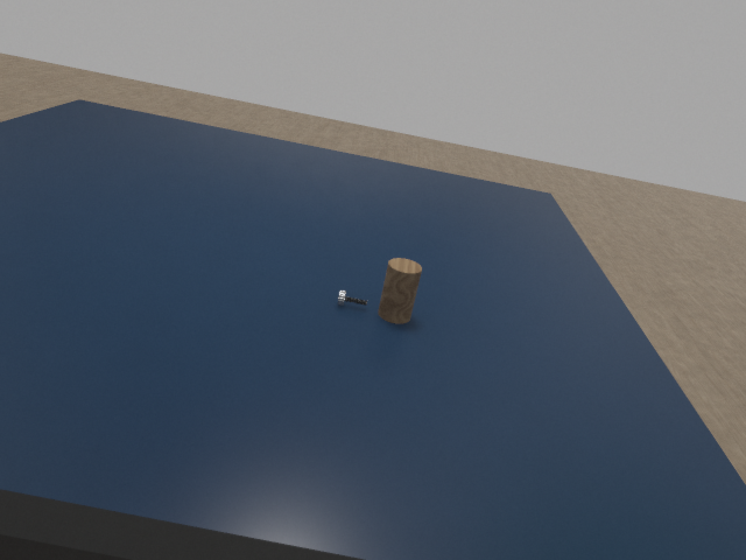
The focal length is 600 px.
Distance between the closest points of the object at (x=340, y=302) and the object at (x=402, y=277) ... 0.016 meters
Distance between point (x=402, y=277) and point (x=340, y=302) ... 0.090 meters
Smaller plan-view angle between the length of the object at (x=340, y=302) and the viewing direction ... 89 deg
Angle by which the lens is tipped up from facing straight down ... 65 deg
